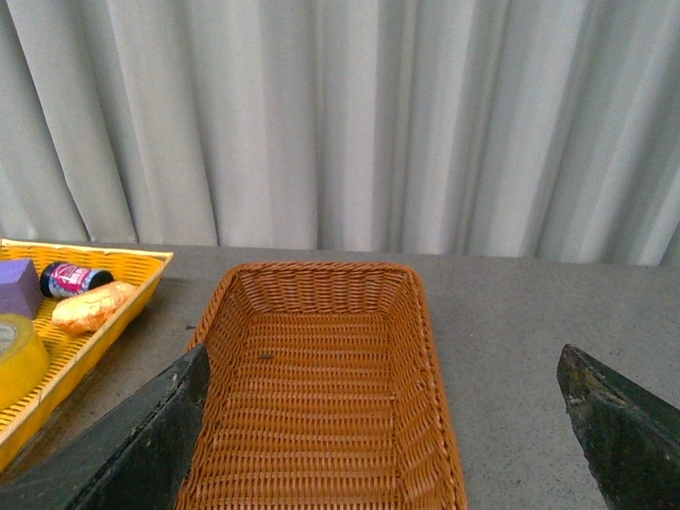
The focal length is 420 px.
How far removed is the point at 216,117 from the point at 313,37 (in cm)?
18.4

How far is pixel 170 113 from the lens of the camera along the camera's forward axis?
1.948ft

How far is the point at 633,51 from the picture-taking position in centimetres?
54.6

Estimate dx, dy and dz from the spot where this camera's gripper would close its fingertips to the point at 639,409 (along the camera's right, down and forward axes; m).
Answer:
(0.046, 0.004, -0.025)

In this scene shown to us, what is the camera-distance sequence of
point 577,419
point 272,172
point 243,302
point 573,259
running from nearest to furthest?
point 577,419 < point 243,302 < point 272,172 < point 573,259

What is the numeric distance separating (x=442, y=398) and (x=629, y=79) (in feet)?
1.670

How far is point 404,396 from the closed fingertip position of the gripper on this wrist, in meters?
0.326

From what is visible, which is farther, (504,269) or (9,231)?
(9,231)

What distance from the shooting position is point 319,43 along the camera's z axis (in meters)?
0.578

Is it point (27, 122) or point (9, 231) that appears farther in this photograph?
point (9, 231)

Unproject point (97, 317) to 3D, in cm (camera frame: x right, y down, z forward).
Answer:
(-28.2, 6.6, 48.7)

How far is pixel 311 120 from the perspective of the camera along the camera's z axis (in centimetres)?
61.9

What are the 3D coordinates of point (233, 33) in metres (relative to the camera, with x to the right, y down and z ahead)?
(-0.141, -0.298, 0.552)

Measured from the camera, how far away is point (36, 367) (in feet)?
1.445

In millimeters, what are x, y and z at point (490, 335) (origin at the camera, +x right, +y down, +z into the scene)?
(186, 94, 525)

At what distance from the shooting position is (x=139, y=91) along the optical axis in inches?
22.53

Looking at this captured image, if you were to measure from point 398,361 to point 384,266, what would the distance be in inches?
5.12

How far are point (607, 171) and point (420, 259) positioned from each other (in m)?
0.302

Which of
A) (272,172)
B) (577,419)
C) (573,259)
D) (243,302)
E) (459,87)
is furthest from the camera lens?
(573,259)

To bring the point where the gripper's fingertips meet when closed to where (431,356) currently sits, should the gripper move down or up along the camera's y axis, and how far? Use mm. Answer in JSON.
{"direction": "down", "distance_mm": 68}

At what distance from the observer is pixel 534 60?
0.561 metres

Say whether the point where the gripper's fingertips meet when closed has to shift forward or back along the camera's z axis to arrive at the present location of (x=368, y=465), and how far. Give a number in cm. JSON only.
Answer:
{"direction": "forward", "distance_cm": 25.9}

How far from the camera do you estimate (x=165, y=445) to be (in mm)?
78

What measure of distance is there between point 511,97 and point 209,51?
0.431m

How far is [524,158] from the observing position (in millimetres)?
625

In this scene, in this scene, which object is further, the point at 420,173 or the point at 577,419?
the point at 420,173

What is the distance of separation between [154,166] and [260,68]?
0.723 feet
